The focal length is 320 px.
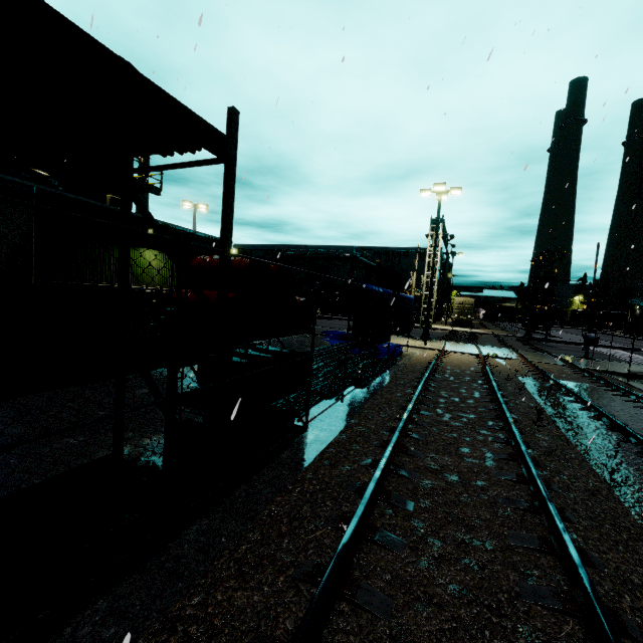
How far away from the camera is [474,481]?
15.8ft

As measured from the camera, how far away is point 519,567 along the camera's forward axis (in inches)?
128

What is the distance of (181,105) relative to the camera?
10.0 feet

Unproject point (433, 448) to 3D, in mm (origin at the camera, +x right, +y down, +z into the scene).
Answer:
(2025, 2298, 5812)

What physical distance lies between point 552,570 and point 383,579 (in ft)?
5.80

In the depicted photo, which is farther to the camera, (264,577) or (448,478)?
(448,478)

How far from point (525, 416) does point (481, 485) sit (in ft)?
14.3

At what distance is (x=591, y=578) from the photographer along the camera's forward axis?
10.4 ft

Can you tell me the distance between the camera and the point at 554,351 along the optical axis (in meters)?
26.2

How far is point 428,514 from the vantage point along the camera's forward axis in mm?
3959

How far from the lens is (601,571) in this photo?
3.26 m

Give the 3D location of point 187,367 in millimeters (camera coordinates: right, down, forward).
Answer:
(-4573, 1559, 10961)

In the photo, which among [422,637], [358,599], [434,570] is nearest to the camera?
[422,637]

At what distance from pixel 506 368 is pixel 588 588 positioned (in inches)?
564

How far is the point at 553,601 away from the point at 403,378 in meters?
8.60

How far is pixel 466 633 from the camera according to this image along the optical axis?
255cm

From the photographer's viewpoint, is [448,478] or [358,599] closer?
[358,599]

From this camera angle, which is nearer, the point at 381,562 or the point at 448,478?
the point at 381,562

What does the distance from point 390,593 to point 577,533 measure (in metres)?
2.59

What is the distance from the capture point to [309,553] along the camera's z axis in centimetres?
321

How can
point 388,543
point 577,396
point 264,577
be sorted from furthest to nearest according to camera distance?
1. point 577,396
2. point 388,543
3. point 264,577

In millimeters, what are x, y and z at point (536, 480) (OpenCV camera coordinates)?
(3041, 2258, 4559)

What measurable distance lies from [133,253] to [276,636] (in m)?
12.2
